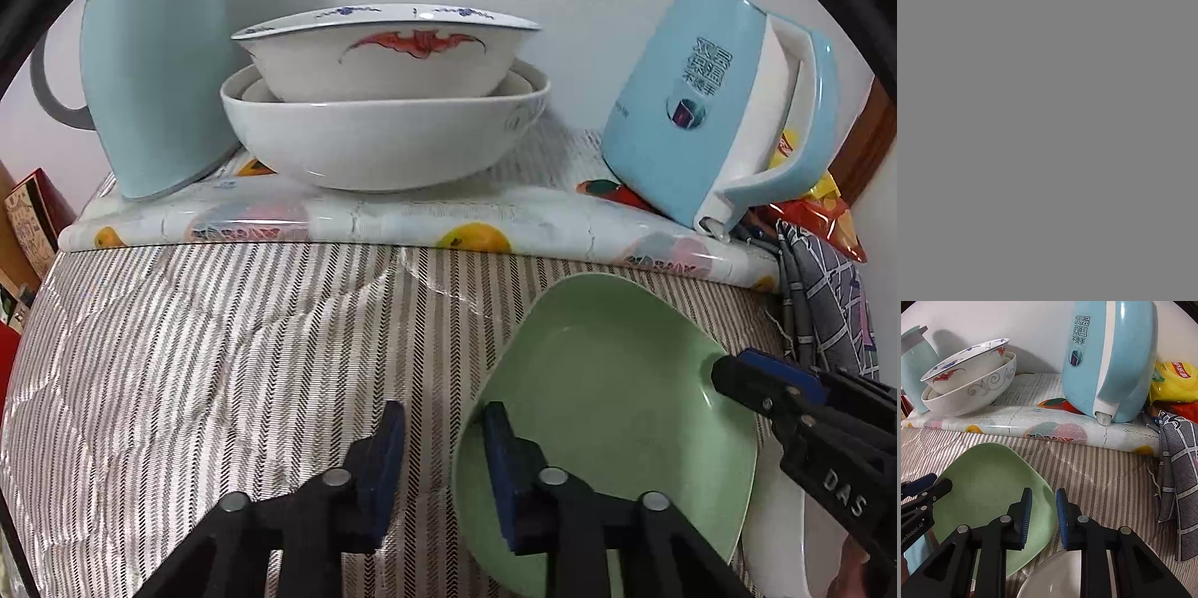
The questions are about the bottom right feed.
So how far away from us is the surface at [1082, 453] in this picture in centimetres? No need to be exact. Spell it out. eighteen centimetres
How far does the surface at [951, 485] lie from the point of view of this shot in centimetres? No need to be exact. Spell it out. fourteen centimetres
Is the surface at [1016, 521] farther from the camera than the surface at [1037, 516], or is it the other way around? the surface at [1037, 516]
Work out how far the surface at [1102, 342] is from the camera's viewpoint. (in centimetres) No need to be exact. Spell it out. eleven centimetres
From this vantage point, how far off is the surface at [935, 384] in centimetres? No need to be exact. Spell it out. fourteen centimetres
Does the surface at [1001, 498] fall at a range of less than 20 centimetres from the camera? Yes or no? yes
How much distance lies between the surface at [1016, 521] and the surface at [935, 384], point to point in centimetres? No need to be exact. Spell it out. twenty-two centimetres
